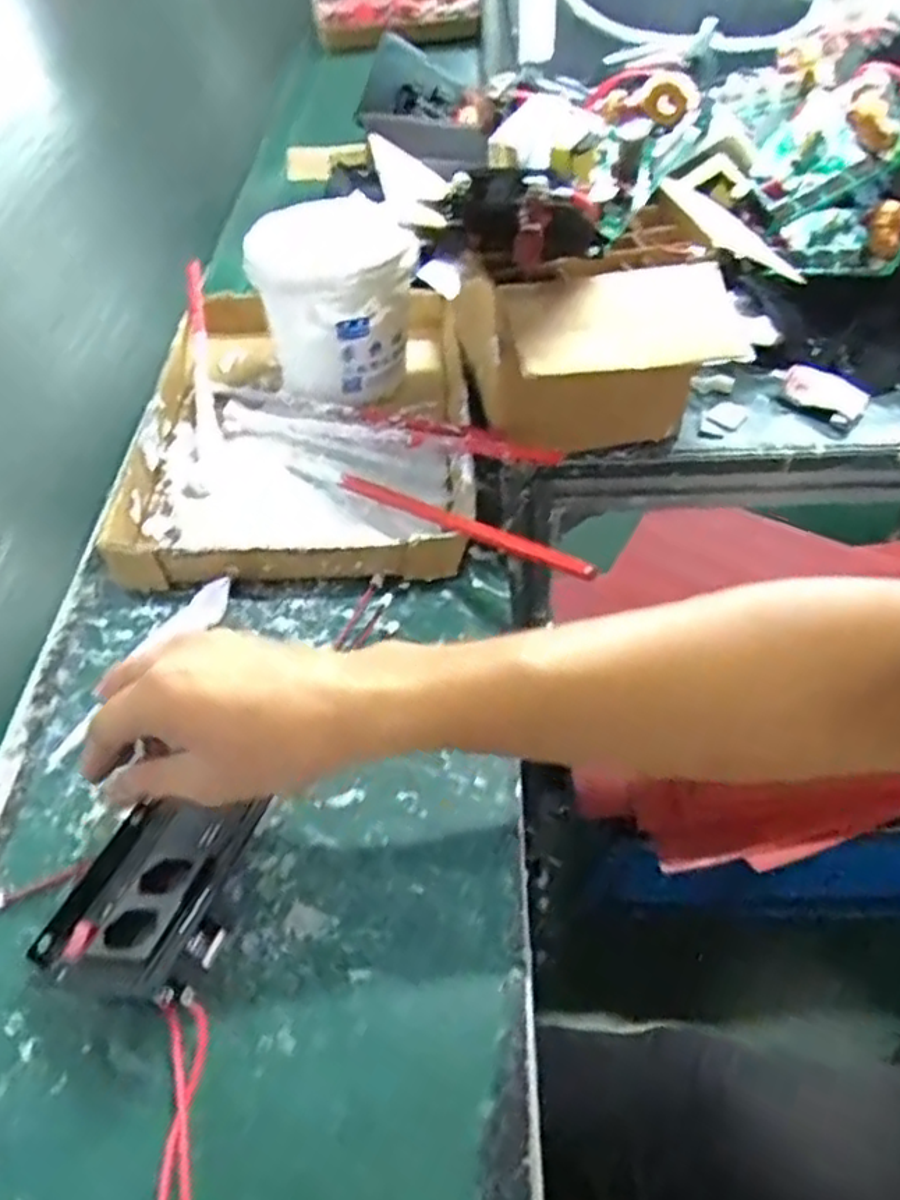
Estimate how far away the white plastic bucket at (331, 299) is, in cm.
65.6
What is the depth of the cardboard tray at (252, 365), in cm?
65.4
